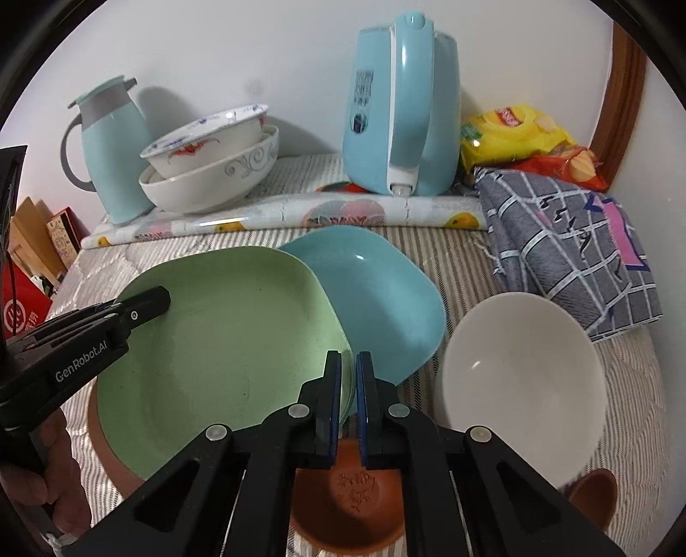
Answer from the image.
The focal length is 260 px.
In this image, the depth of the spot at (508,461) is roughly 5.0 centimeters.
Between the spot at (508,461) and the spot at (206,351), the distance is 16.6 centimeters.
The range from the camera to the spot at (206,351) is 14.9 centimeters.
Out of the spot at (539,391) and the spot at (521,283), the one further from the camera is the spot at (521,283).
